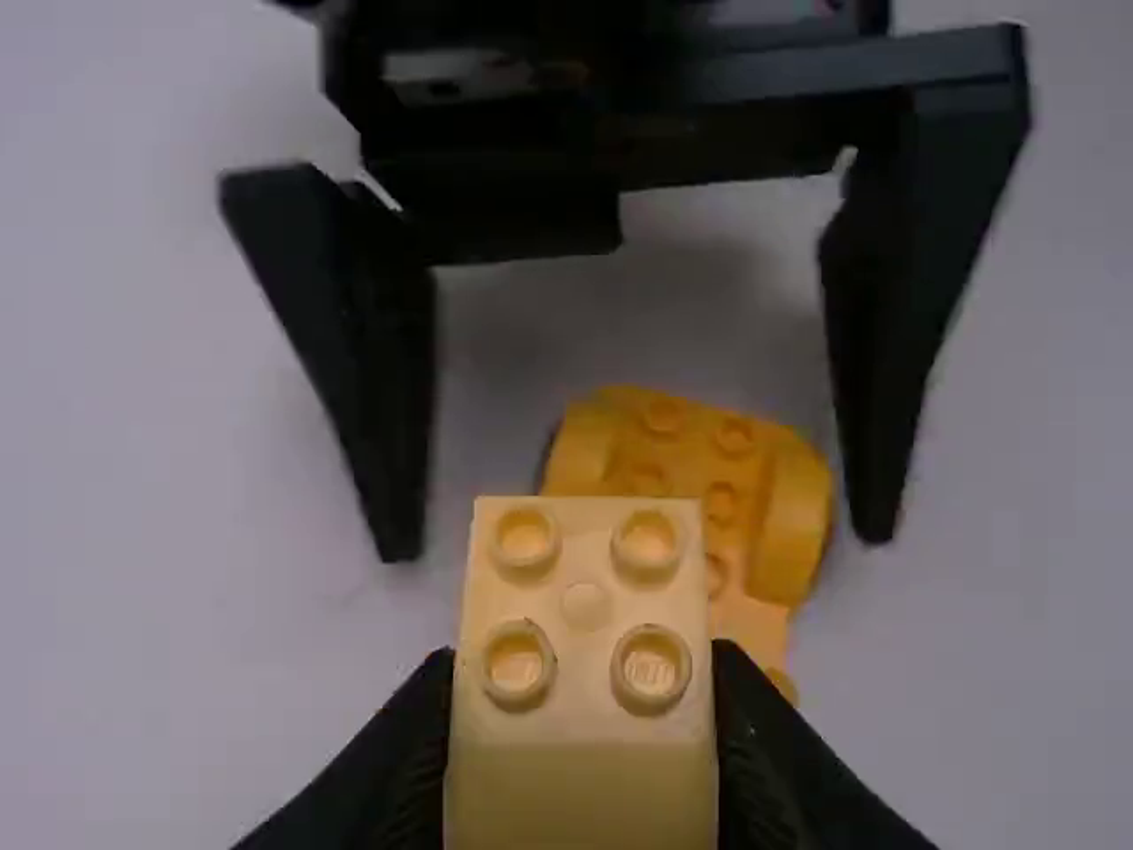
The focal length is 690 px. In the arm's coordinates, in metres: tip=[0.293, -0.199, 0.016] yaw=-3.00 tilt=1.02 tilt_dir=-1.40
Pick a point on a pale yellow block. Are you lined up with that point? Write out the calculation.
Pale yellow block: pixel (583, 780)
Where the gripper would land if lowered straight down: (585, 682)
Error right in the image ≈ 0.000 m
Error up in the image ≈ -0.013 m
Image right, in the arm's axes = (cos(yaw), sin(yaw)) = (cos(-3.00), sin(-3.00)) = (-0.990, -0.141)
Image up, in the arm's axes = (-sin(yaw), cos(yaw)) = (0.141, -0.990)
Move = error right × image right + error up × image up = 0.000 × (-0.990, -0.141) + (-0.013) × (0.141, -0.990) = (-0.002, 0.013) m
New position = tip + move = (0.293, -0.199) + (-0.002, 0.013) = (0.291, -0.186) m
Distance to move = √((-0.002)² + 0.013²) = 0.013 m
Lined up (within 0.02 m)? 0.013 < 0.02, so yes
